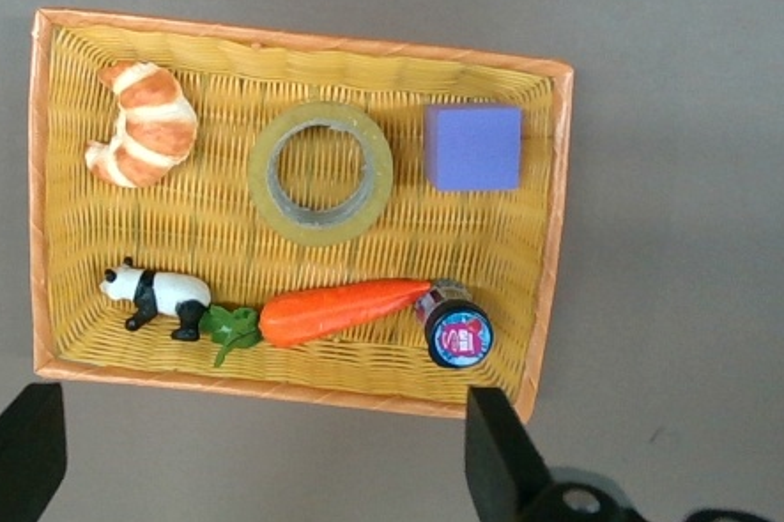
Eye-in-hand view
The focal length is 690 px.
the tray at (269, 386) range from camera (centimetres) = 53.7
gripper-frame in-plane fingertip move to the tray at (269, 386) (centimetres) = left by 2.0, then down by 14.1
